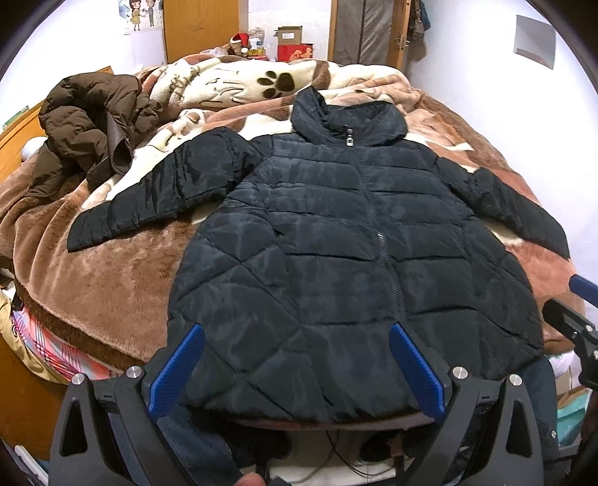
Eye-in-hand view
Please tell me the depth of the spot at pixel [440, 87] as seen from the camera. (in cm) 142 centimetres.
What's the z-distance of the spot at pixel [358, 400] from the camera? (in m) 0.17 metres.
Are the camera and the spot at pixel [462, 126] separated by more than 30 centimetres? Yes.
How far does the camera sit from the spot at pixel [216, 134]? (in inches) 15 inches.
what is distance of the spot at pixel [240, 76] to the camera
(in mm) 589 millimetres.
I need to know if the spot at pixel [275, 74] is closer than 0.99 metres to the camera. Yes.
